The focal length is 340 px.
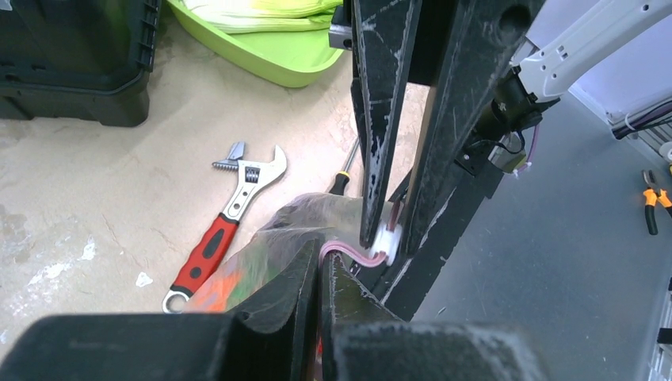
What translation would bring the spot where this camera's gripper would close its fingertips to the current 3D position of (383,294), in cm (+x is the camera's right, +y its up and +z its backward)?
(6.7, -11.9, -33.0)

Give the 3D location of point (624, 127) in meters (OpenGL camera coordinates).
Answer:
(0.609, 0.138, -0.725)

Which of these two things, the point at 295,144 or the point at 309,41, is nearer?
the point at 295,144

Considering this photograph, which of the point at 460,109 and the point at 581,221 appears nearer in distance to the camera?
the point at 460,109

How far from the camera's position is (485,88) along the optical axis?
0.096 meters

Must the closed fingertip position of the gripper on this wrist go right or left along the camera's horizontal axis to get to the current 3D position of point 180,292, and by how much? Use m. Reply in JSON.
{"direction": "left", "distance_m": 0.181}

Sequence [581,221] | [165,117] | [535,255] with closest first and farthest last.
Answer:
[165,117], [535,255], [581,221]

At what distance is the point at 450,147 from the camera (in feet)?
0.340

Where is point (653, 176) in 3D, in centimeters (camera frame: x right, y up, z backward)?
(66.7, 3.3, -72.0)

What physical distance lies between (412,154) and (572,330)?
15.21 inches

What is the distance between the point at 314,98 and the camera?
0.552 m

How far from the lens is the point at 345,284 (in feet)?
0.313

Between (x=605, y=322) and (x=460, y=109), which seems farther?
(x=605, y=322)

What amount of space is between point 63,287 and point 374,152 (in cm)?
43.5

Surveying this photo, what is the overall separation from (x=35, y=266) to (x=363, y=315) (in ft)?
1.516

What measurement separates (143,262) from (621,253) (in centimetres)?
79.8

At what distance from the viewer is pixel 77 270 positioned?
38.7 cm

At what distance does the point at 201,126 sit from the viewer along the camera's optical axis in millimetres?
483

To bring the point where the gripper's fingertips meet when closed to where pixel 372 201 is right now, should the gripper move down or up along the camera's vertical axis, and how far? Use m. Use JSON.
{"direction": "up", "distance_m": 0.021}

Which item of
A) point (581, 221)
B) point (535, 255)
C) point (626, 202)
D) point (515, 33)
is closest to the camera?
point (515, 33)

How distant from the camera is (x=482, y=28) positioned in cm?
9.0

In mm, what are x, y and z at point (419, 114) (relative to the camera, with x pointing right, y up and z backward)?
(140, 137, -605)

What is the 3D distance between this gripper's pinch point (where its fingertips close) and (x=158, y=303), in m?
0.343

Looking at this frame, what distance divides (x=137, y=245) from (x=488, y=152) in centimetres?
56.2

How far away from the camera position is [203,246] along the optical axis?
0.424 metres

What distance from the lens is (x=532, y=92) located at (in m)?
0.483

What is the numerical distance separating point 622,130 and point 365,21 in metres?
0.874
